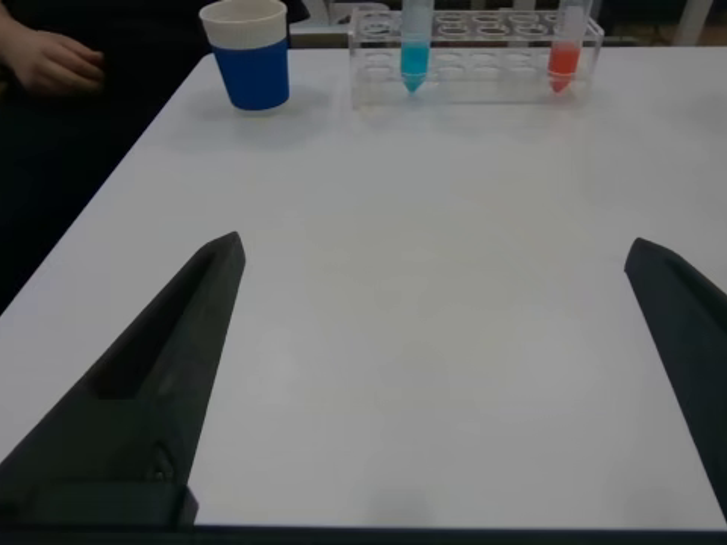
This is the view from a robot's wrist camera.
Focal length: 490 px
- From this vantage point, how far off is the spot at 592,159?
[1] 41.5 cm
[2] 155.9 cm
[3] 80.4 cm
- 1
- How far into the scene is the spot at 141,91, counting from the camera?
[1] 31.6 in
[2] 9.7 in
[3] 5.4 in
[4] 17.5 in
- 1
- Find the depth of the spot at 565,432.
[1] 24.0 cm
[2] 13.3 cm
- 1
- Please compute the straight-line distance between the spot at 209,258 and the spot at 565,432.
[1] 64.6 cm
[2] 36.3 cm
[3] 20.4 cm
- 3
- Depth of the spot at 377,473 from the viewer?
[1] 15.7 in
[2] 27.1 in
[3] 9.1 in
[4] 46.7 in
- 3
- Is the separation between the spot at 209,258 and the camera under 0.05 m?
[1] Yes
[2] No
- 2
